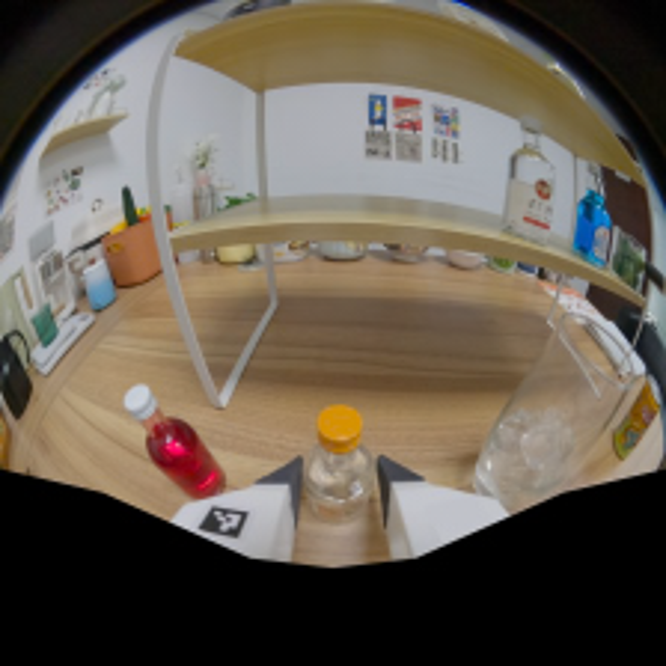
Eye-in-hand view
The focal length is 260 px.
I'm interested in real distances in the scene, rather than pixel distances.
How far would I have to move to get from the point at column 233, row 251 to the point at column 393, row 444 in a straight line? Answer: roughly 0.513 meters
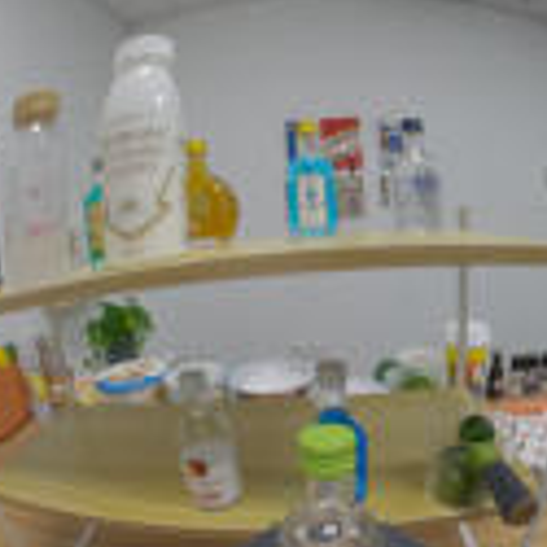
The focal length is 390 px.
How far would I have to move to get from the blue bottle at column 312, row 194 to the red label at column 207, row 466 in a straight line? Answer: roughly 0.206 meters
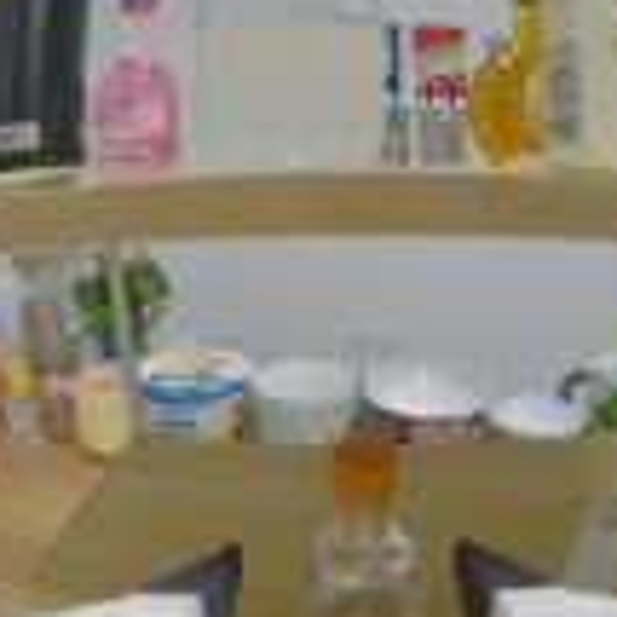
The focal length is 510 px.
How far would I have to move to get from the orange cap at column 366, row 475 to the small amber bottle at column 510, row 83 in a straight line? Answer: roughly 0.171 meters
